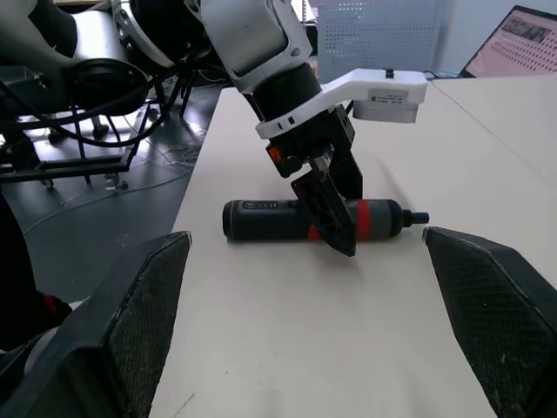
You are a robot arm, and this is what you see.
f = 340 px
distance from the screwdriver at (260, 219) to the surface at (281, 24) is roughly 15 centimetres
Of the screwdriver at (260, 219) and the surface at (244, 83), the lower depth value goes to the surface at (244, 83).
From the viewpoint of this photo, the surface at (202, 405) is 20 centimetres away.
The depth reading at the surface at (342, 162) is 29 centimetres.
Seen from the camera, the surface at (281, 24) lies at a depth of 22 centimetres.
